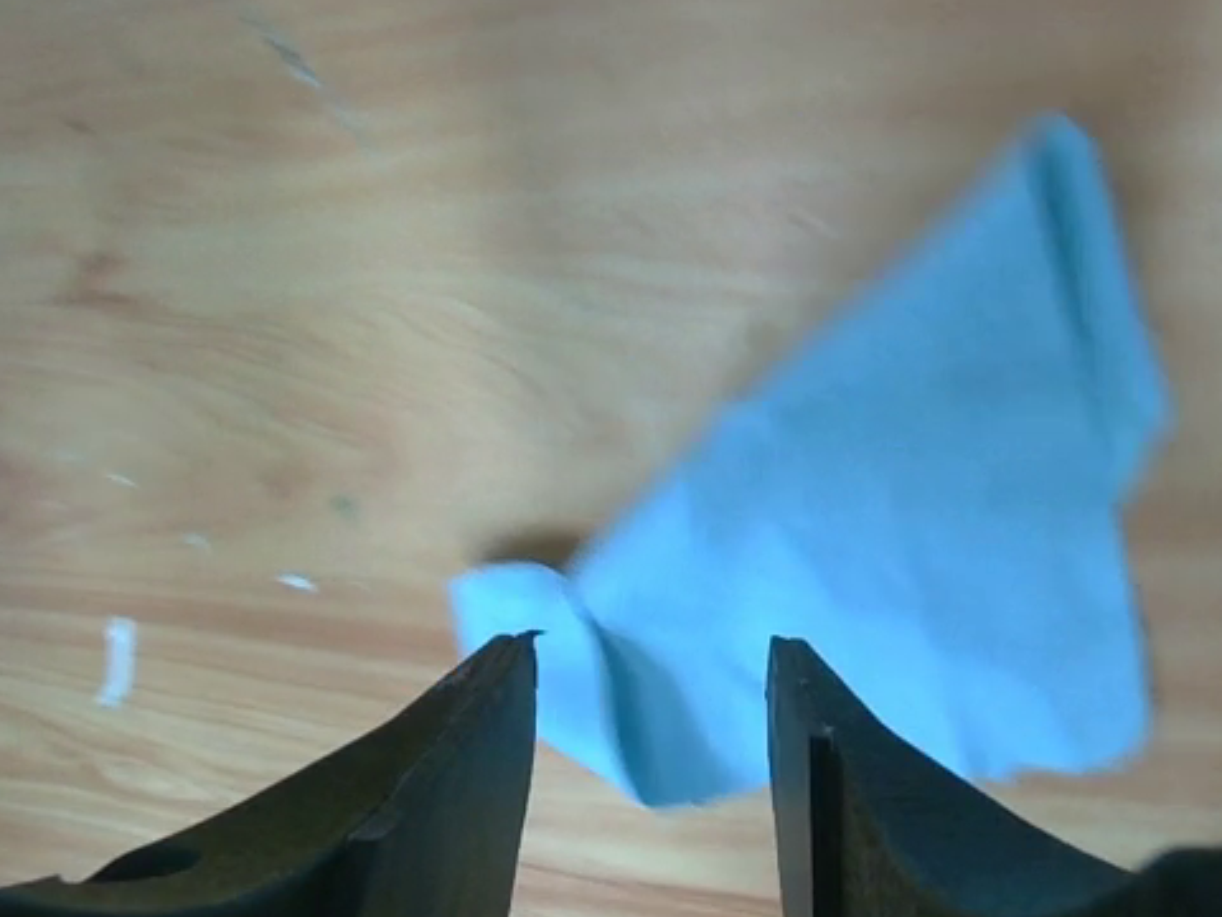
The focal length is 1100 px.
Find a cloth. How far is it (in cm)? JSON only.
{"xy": [895, 524], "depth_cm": 16.7}
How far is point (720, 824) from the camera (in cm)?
21.5
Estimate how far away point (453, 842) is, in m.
0.097
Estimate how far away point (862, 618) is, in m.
0.176
